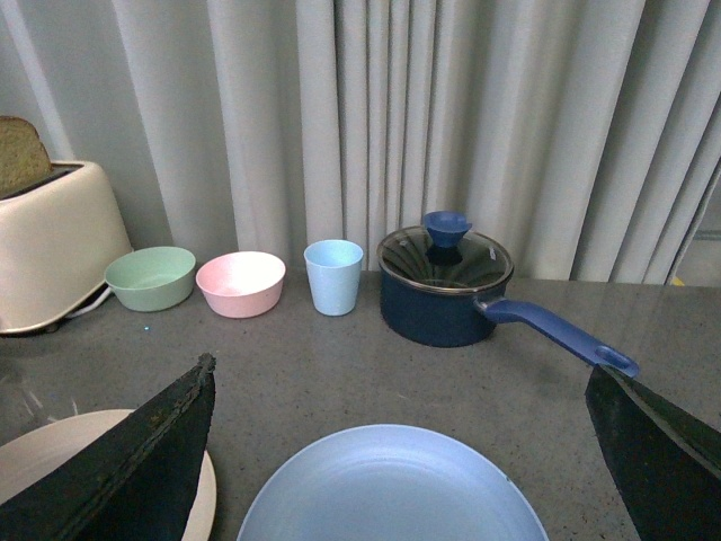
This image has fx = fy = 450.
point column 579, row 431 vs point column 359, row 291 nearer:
point column 579, row 431
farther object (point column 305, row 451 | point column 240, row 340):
point column 240, row 340
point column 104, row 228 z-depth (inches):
24
